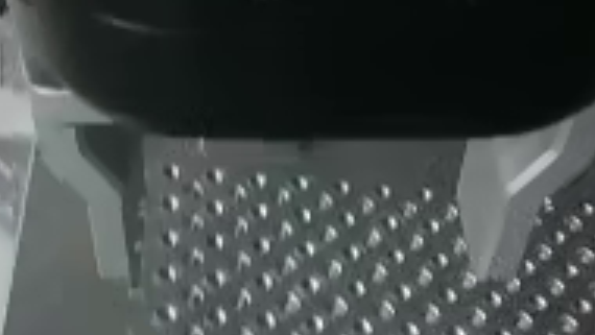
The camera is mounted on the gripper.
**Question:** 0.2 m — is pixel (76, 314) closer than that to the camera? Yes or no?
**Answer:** No.

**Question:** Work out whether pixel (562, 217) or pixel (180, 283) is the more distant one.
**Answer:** Pixel (562, 217).

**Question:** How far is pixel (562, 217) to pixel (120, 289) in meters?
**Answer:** 0.215 m.

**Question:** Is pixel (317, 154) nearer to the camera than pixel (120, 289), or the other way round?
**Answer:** Pixel (120, 289).

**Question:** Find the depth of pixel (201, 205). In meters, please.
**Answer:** 0.420 m.

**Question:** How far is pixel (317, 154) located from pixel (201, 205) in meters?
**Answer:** 0.069 m.

